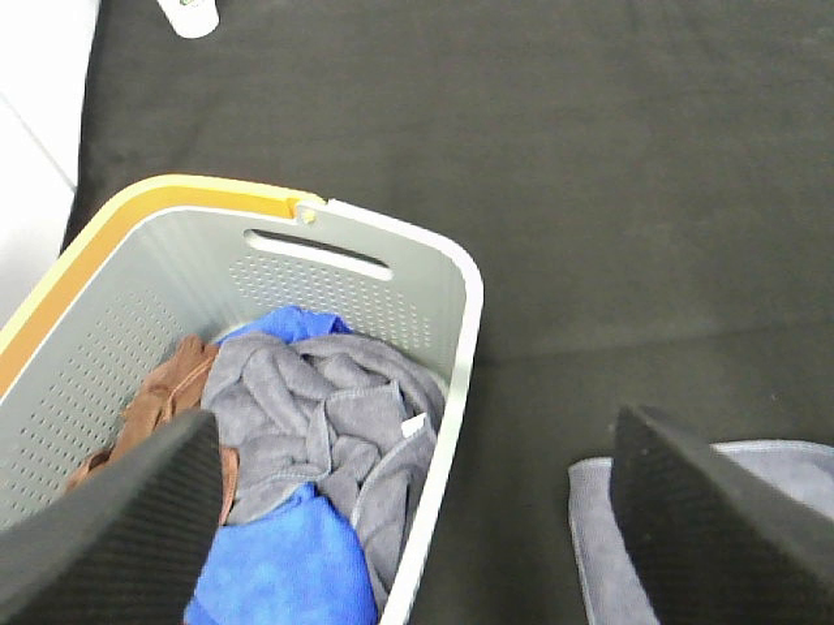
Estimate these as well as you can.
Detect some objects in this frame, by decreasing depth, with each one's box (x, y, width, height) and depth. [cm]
blue cloth: [218, 306, 134, 38]; 54.0 cm
brown cloth: [66, 335, 172, 190]; 49.5 cm
white laundry basket: [0, 176, 482, 449]; 48.9 cm
gray cloth: [202, 332, 242, 275]; 48.2 cm
gray cloth: [569, 440, 265, 185]; 46.8 cm
blue cloth: [185, 483, 192, 142]; 42.5 cm

